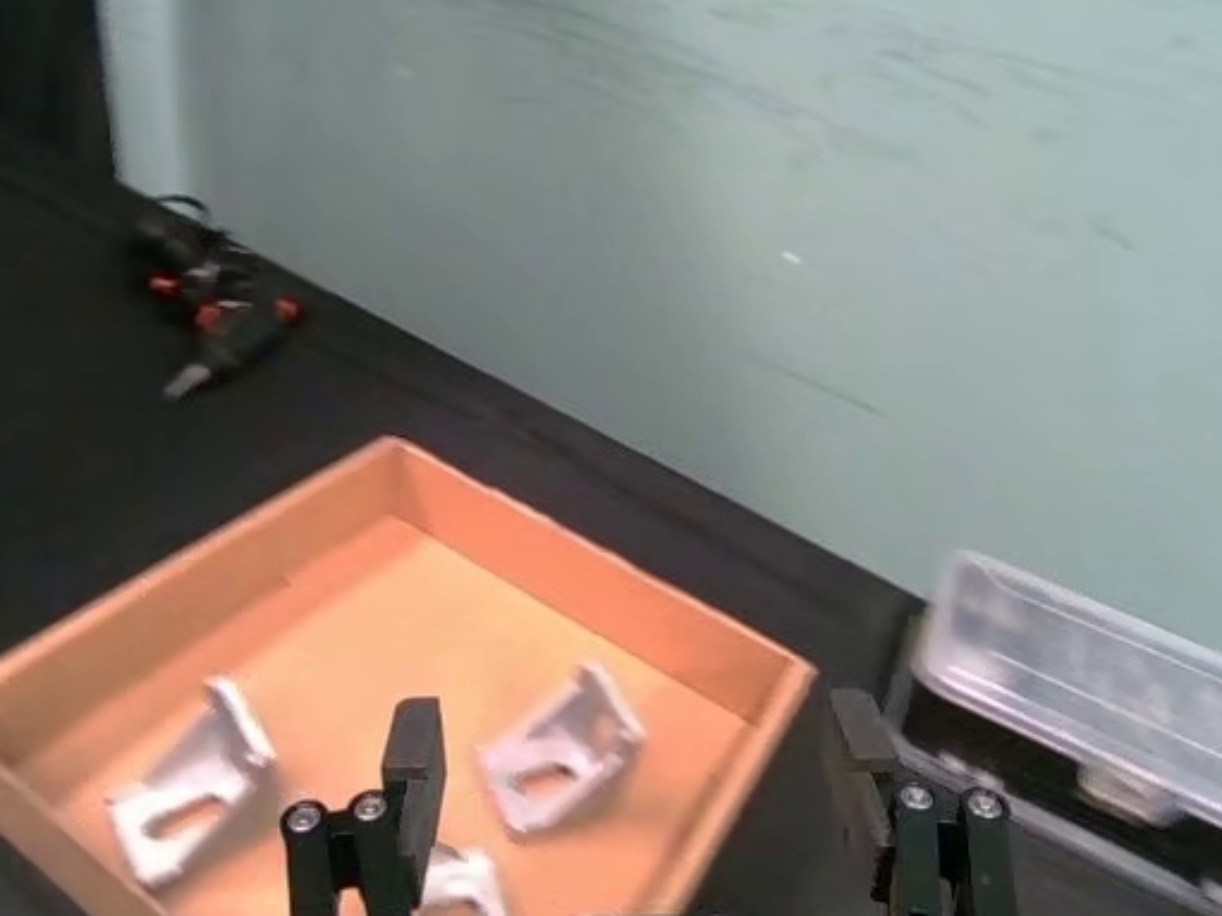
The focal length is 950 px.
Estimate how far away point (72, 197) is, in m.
0.648
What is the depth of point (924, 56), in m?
0.615
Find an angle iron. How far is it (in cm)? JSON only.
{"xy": [563, 742], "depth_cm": 32.7}
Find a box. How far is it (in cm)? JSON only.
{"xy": [159, 611], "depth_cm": 32.3}
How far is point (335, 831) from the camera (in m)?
0.134
